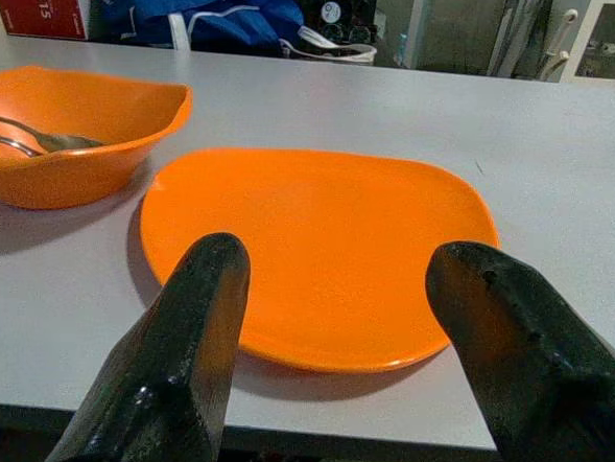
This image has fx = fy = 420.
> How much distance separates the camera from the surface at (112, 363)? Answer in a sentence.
The distance between the lens and the surface at (112, 363) is 6.3cm.
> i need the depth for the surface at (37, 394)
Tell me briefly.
The surface at (37, 394) sits 16.7cm from the camera.
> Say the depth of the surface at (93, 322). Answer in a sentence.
The distance between the lens and the surface at (93, 322) is 19.9cm.
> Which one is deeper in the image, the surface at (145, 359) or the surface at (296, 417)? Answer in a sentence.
For the surface at (296, 417) versus the surface at (145, 359), the deeper object is the surface at (296, 417).
